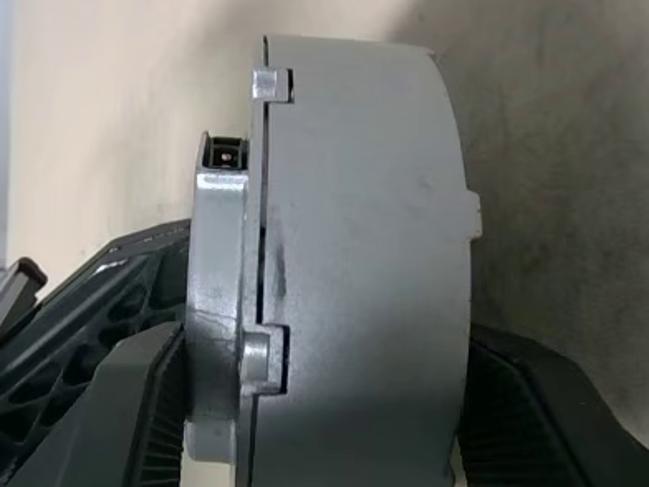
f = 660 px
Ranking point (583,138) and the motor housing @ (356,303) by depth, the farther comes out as point (583,138).
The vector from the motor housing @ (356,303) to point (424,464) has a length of 2.3 cm.
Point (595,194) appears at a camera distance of 9.9 cm.
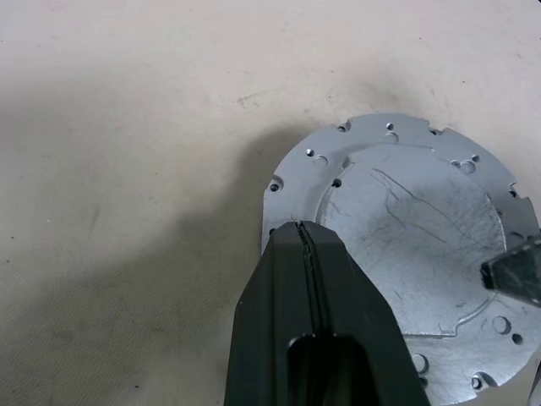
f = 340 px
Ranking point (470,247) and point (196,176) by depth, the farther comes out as point (196,176).
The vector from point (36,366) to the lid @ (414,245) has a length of 11.7 cm.
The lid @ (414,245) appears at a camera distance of 10.2 cm.
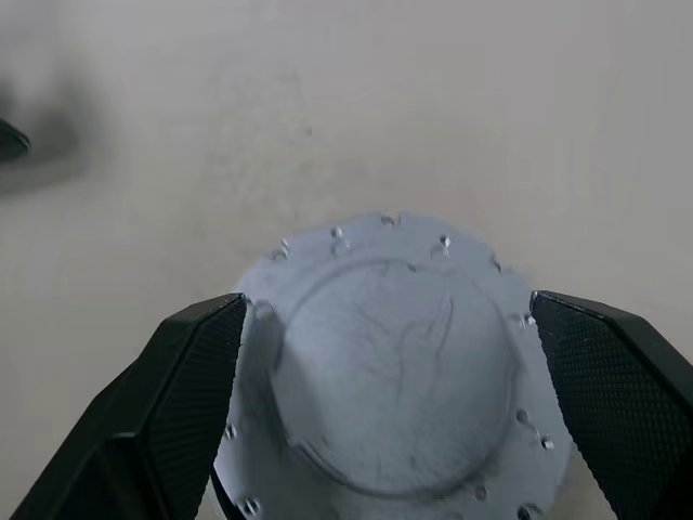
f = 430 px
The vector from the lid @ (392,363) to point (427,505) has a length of 2.8 cm.
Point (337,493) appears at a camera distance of 8.3 cm.
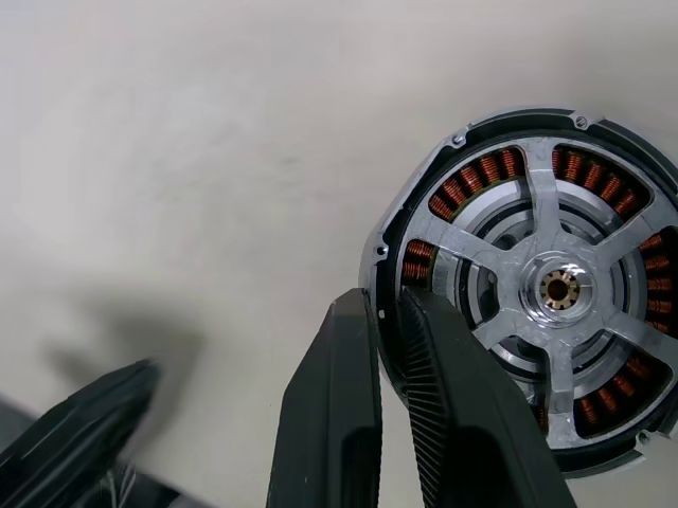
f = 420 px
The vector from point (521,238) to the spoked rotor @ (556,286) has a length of 1.3 cm.
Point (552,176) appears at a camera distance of 9.2 cm.
